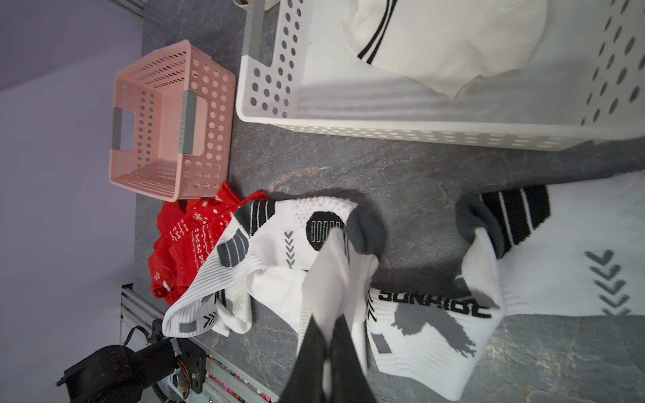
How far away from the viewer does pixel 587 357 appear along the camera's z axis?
16.1 centimetres

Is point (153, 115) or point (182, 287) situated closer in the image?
point (182, 287)

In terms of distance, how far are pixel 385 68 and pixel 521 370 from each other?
0.903ft

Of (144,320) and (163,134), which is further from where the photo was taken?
(144,320)

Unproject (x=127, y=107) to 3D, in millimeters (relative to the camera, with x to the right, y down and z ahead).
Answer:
(-394, -165, 453)

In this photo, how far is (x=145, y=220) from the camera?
1.812ft

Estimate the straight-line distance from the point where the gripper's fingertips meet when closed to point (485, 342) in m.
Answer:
0.13

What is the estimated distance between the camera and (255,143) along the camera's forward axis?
13.68 inches

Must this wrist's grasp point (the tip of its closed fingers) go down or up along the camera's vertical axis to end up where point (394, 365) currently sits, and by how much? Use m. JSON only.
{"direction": "down", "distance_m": 0.103}

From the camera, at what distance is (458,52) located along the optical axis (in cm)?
19.5

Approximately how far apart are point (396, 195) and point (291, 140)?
6.20 inches

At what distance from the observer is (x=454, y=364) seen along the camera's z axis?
166 millimetres

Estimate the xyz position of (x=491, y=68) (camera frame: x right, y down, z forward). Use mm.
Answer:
(134, -95, 180)

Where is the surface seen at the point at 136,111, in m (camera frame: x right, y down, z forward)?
(-0.386, -0.163, 0.465)

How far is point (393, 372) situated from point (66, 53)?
2.836 feet

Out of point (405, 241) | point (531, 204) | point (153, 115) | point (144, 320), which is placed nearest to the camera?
point (531, 204)

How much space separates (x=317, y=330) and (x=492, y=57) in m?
0.22

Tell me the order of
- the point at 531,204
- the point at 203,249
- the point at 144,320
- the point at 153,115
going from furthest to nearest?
the point at 144,320
the point at 153,115
the point at 203,249
the point at 531,204

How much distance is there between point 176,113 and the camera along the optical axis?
1.532ft

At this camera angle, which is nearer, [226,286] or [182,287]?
[226,286]

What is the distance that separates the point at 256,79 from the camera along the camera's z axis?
247mm

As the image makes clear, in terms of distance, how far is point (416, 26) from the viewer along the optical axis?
0.716ft

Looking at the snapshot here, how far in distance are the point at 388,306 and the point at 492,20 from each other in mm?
241

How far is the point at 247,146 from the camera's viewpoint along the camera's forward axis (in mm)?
357

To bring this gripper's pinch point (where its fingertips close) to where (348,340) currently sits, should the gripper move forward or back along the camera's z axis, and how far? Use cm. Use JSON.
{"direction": "back", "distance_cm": 1.9}

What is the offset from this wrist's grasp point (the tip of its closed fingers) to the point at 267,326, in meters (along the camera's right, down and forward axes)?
(-0.082, 0.126, 0.233)

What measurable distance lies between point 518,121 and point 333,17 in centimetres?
22.5
